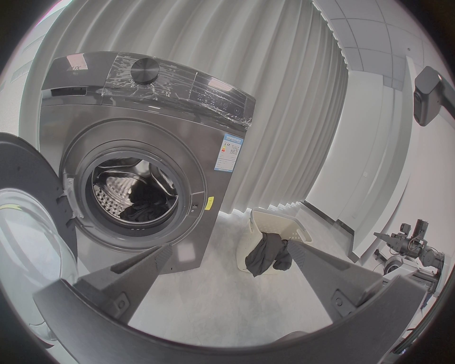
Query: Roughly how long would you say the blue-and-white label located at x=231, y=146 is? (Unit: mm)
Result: about 110 millimetres
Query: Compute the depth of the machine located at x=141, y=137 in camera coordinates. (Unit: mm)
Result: about 239 millimetres
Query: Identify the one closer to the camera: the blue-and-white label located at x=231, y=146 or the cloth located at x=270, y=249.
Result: the blue-and-white label
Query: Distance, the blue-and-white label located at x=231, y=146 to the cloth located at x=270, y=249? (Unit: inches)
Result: about 18.8 inches
